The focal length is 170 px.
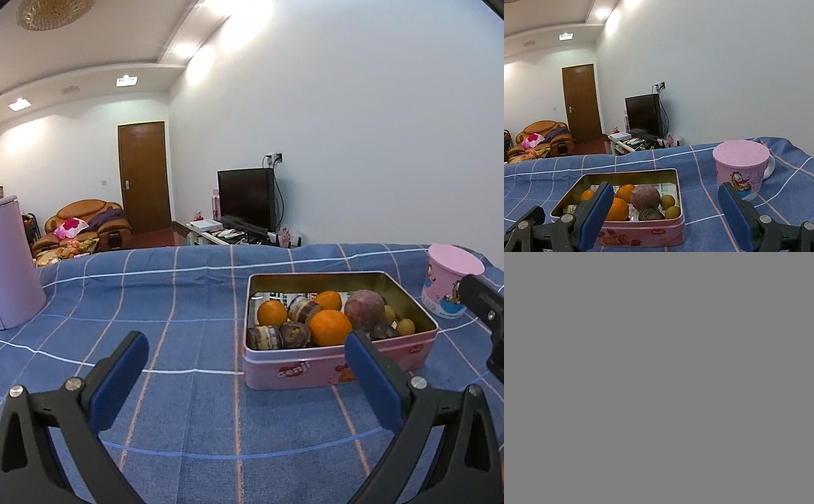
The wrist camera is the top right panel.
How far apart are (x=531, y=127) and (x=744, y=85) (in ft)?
13.37

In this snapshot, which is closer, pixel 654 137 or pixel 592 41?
pixel 654 137

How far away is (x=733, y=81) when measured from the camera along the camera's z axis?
1.02 m

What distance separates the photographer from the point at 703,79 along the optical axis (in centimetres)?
124.4

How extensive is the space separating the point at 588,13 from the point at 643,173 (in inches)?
140.96

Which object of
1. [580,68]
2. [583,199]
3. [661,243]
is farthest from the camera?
[580,68]

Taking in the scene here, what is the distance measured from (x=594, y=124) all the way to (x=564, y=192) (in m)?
4.25

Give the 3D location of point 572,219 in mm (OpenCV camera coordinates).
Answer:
(-44, 46, 67)

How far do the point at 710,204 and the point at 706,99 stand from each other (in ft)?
3.58

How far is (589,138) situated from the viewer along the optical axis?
13.827 feet

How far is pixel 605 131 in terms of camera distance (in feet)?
13.94

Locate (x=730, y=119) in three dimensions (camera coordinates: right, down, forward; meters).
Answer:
(0.497, -0.049, 1.089)

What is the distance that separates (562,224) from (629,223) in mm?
132

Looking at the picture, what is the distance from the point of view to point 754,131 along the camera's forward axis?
938 mm

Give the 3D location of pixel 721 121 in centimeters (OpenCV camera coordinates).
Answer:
(45.4, -3.5, 116.8)

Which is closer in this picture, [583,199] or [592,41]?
[583,199]

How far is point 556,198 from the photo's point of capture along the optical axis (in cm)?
30.7

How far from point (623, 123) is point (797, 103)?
103.06 inches

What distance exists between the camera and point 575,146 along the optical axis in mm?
3738

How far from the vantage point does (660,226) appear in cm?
17.3

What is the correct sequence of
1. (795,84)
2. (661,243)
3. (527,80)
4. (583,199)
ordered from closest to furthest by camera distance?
(661,243) < (583,199) < (795,84) < (527,80)

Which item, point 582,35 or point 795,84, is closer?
point 795,84

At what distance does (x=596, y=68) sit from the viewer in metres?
4.16
